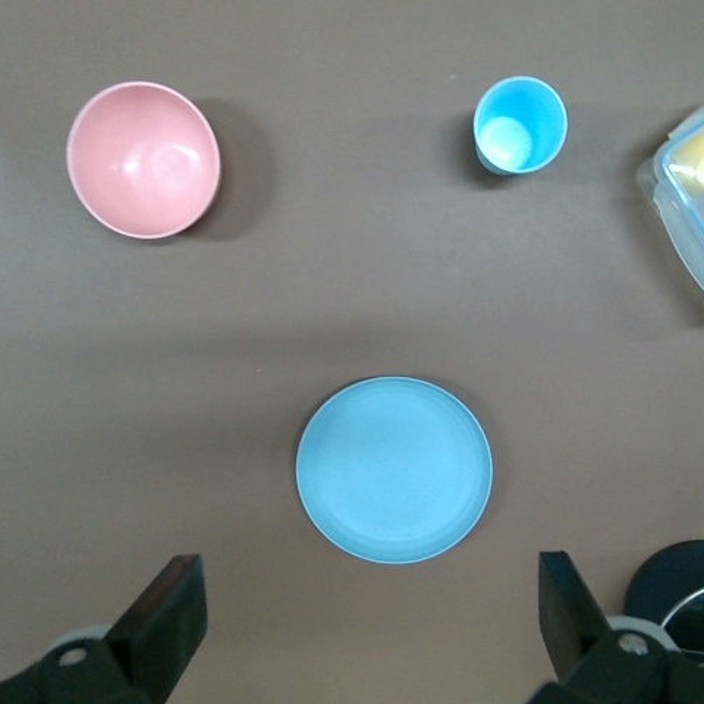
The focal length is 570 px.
the light blue plate at 393,453 forward offset from fingertips along the gripper's pointing direction ... 16.8 in
